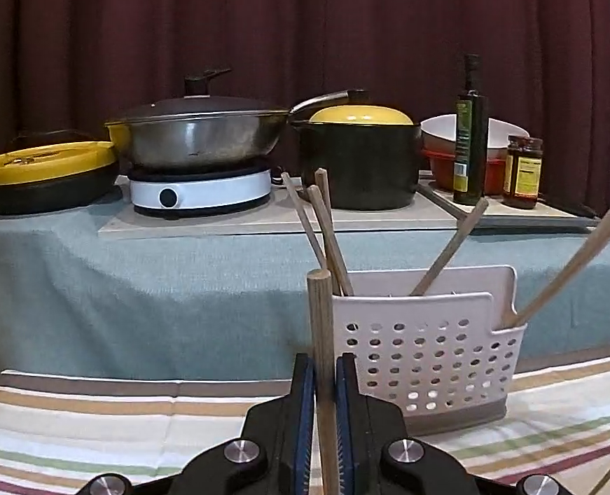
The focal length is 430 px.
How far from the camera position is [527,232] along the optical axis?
652 millimetres

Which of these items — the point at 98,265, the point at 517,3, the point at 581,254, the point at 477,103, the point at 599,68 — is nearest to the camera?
the point at 581,254

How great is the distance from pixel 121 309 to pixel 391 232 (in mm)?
414

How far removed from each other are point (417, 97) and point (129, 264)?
0.799m

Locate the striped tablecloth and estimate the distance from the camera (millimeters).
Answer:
(59, 440), 350 millimeters

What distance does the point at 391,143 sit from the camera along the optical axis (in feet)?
2.255

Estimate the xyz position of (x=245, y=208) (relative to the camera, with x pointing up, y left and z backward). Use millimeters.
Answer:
(65, 100, -722)

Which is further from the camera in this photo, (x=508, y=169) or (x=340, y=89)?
(x=340, y=89)

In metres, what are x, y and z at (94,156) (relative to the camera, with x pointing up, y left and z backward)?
(0.157, 0.361, -0.669)

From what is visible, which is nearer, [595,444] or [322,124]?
[595,444]

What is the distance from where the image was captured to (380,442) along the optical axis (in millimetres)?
84

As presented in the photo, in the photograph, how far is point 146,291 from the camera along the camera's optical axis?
558 mm

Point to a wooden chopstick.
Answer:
(327, 426)

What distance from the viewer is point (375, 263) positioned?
594mm

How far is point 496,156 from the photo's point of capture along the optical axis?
0.749m

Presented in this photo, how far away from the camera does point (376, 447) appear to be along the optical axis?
8.3cm

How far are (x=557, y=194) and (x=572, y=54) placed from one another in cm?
37.1

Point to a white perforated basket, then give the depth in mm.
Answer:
(431, 356), 350 mm

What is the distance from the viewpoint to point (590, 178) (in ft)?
3.011

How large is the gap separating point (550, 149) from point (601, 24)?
1.257ft
